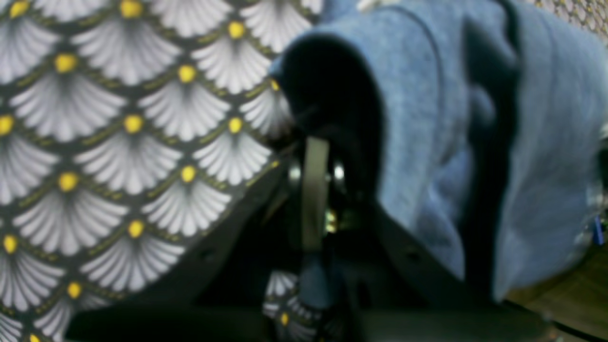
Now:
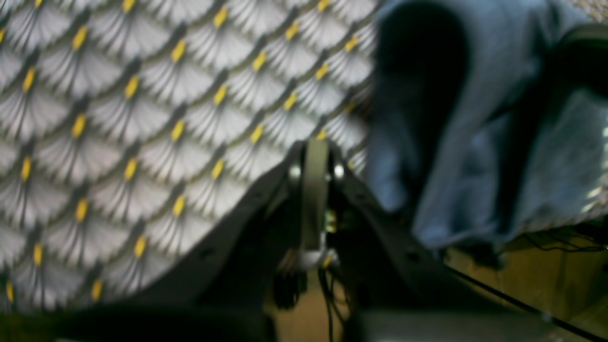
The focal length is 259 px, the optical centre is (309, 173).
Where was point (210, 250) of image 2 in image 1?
on the gripper
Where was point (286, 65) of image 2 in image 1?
[178, 128]
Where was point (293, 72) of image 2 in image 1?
[190, 137]
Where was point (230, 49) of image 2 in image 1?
[82, 116]
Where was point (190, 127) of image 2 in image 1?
[26, 238]
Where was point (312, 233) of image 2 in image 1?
on the gripper
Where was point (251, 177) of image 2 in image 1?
[137, 287]
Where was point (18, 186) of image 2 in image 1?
out of view
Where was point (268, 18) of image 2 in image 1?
[142, 65]
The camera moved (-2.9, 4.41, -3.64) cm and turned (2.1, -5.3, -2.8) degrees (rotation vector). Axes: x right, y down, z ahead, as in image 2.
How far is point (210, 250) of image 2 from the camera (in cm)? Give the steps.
Match in image 1: it moves with the camera, so can't triangulate
Depth by eye ≈ 6.5 cm
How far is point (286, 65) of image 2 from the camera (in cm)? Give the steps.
Match in image 1: (178, 128)
Lens distortion: small
With the camera's turn undone = (178, 128) rotated by (-2.1, 5.3, 2.8) degrees = (209, 134)
Parallax in x = 209 - 286 = -77 px
Pixels from centre = 209 - 309 = -100 px
Depth = (focal length × move right - pixels from centre × move ahead) / parallax = (259 × (-2.9) - (-100) × (-3.64)) / (-77) = (-751.1 - 364) / (-77) = -1115.1 / (-77) = 14.5 cm
